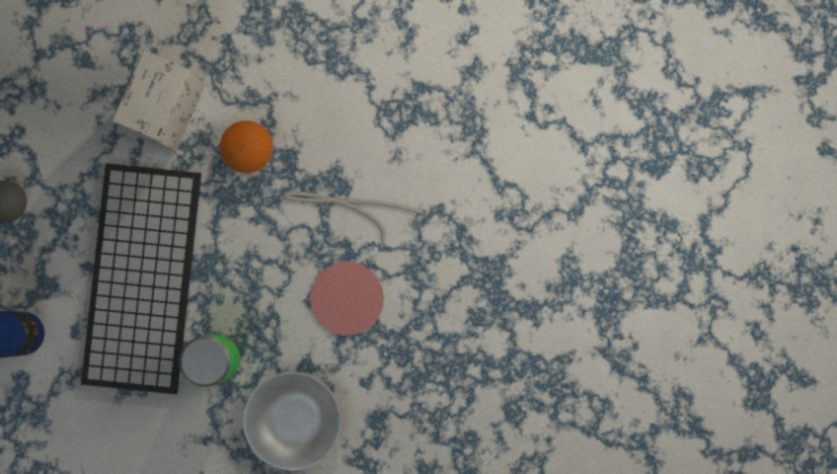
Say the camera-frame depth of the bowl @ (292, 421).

227cm.

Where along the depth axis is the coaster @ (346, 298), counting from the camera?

228cm.

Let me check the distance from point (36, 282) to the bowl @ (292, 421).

40cm.

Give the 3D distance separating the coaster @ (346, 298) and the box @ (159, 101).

37cm.

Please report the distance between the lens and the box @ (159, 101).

214cm.

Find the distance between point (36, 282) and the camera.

229cm.

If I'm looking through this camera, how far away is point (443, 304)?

228cm.

